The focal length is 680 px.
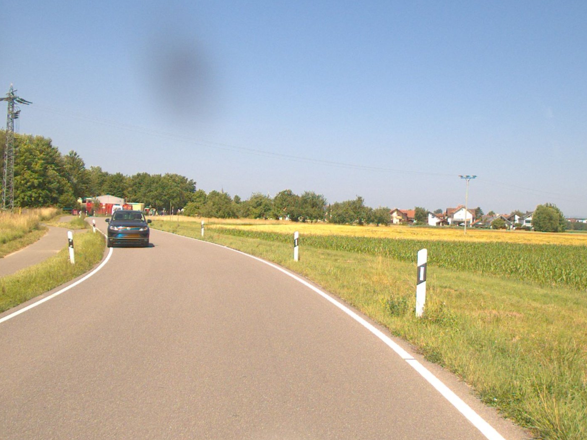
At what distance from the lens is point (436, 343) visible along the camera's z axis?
24.8ft

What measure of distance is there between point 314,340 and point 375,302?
3675 millimetres

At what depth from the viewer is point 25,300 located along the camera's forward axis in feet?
41.3

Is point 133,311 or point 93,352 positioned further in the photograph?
point 133,311

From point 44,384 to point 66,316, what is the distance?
4.63 m

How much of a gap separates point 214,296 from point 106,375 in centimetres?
662

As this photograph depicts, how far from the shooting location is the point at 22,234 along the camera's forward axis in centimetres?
4217

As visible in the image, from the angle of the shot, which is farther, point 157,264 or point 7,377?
point 157,264

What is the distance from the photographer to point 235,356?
24.4ft

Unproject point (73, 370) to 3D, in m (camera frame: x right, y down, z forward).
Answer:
(-2.22, 1.44, 6.87)

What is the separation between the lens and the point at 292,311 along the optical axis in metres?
11.0

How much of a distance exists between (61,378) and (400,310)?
520 centimetres

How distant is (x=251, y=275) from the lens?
18.0 meters

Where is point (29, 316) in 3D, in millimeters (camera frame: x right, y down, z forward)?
(-4083, 1420, 10554)

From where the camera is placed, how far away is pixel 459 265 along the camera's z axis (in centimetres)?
3268

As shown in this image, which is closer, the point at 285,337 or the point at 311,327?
the point at 285,337

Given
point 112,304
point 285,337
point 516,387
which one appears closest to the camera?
point 516,387

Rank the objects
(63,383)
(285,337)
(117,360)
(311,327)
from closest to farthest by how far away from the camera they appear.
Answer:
(63,383), (117,360), (285,337), (311,327)

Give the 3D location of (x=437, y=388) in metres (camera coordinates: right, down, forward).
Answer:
(1.28, 1.44, 6.04)

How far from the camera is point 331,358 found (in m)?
7.21

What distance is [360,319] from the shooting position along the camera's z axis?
10.0 m

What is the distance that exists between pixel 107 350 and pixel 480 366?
417 cm

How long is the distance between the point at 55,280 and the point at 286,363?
1065cm
